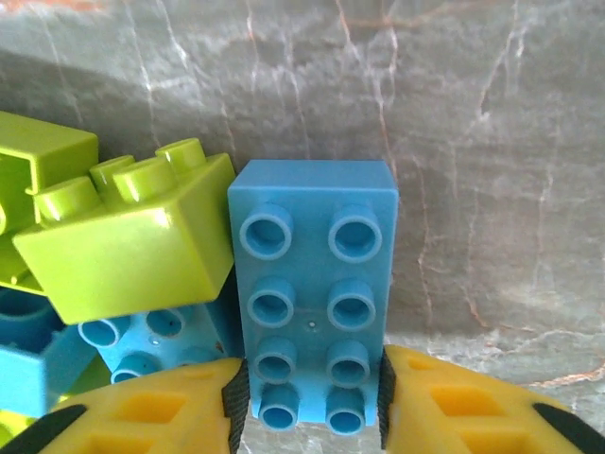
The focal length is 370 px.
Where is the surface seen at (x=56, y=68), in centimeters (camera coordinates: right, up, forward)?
(-5.5, 3.4, 8.0)

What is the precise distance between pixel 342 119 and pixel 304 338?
0.05m

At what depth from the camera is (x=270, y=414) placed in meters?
0.09

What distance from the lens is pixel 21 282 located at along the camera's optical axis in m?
0.07

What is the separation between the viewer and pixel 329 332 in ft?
0.27

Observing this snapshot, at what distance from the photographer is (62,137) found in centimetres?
7.5

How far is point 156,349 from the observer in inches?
3.36

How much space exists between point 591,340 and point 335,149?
8.7cm

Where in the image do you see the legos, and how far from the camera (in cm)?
[317, 274], 7.5 cm

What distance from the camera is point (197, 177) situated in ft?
0.22

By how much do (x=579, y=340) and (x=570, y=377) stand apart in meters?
0.01

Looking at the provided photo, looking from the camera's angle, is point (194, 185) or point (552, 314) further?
point (552, 314)

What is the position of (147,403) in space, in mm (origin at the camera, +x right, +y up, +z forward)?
(-30, -34, 70)

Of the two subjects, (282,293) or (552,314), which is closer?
(282,293)

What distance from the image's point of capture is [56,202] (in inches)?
2.46

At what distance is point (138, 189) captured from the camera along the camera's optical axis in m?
0.06

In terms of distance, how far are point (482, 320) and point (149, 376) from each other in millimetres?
83
